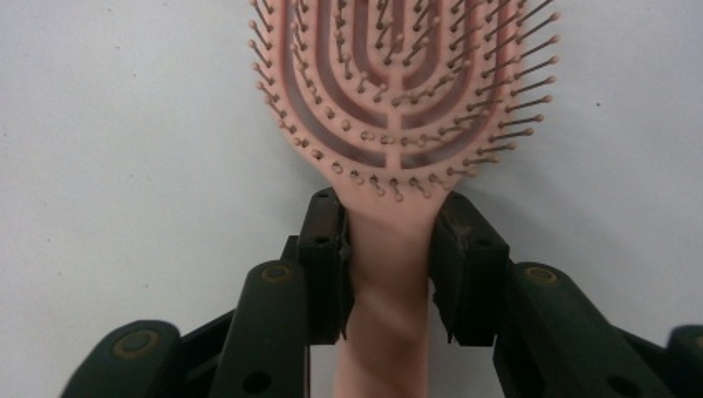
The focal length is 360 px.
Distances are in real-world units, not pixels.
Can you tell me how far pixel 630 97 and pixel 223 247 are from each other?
126 millimetres

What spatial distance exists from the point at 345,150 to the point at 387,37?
1.01 inches

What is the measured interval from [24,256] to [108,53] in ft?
0.21

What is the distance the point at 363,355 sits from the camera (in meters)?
0.08

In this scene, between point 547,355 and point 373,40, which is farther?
point 373,40

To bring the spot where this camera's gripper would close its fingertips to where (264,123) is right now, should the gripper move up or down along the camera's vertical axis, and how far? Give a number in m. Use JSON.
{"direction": "up", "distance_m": 0.028}

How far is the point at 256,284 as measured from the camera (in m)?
0.07

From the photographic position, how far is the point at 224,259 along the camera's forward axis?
10.7cm

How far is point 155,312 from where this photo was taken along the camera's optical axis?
10.9cm

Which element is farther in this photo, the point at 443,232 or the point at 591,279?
the point at 591,279

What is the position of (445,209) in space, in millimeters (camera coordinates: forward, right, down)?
(81, 21, 3)

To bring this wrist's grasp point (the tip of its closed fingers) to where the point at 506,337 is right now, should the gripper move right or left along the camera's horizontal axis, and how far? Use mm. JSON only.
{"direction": "right", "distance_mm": 21}

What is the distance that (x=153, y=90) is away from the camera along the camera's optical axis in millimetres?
102

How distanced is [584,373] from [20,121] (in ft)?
0.47

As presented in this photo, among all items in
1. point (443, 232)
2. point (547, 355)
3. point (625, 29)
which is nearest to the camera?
point (547, 355)

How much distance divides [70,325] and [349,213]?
3.83 inches

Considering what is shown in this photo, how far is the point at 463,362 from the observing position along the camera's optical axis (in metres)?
0.11

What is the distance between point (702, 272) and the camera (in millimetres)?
108

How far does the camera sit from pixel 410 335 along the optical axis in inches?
3.31

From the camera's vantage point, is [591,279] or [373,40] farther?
[591,279]

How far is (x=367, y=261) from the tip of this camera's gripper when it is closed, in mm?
33

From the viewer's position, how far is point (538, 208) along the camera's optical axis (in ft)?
0.35

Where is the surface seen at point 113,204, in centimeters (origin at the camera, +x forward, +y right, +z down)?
(10.5, -7.0, 0.2)

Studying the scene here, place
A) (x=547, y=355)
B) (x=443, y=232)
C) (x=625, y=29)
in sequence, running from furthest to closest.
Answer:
(x=625, y=29) → (x=443, y=232) → (x=547, y=355)

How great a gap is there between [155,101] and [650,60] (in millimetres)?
141

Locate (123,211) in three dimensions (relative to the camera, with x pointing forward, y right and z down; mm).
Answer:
(105, -67, 4)

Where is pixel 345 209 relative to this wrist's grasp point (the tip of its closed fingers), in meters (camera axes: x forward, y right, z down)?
(-0.032, -0.010, -0.004)
